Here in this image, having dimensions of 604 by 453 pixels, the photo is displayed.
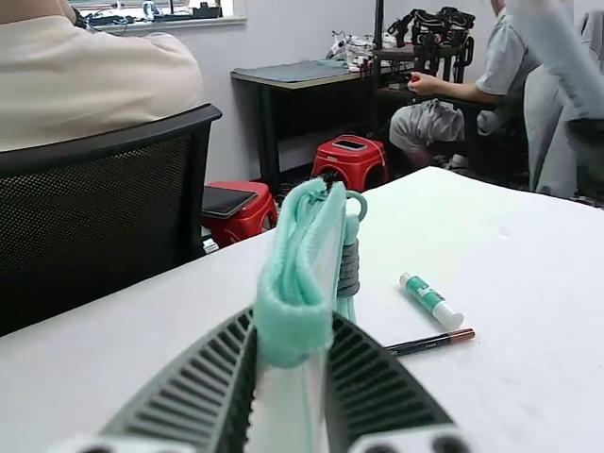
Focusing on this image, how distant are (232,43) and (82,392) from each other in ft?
7.318

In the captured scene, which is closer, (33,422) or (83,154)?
(33,422)

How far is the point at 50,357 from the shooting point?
415 millimetres

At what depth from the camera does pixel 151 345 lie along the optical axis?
40.9 cm

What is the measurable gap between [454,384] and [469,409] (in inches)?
0.96

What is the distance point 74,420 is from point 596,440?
394mm

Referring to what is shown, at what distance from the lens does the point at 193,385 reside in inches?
3.69

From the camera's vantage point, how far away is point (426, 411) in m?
0.090

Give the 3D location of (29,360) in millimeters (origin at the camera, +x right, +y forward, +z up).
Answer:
(-266, 416, -124)

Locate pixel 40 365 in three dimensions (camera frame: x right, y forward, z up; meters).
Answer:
(-0.249, 0.406, -0.126)

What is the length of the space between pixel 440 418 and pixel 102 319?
0.442 metres

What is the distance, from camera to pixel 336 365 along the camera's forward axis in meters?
0.107

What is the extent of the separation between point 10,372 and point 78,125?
1.080 feet

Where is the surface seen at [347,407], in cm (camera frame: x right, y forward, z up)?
(1.0, 9.5, -3.9)

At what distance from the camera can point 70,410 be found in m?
0.354

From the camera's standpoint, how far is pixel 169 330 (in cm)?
42.5

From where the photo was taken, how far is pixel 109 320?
1.489ft

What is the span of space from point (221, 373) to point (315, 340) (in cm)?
2.4

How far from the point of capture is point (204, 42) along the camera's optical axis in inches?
86.62
